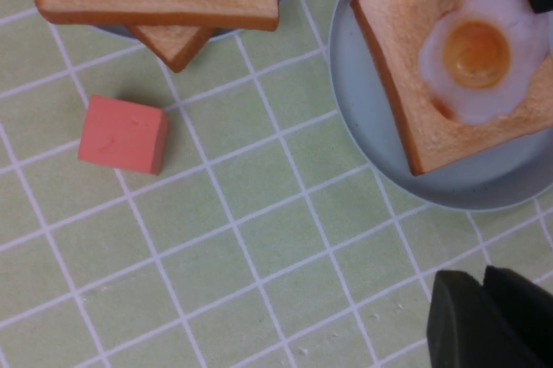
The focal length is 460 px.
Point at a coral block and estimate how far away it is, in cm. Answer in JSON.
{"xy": [126, 125], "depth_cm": 23.7}
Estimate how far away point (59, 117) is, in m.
0.264
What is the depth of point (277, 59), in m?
0.293
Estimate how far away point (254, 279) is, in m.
0.281
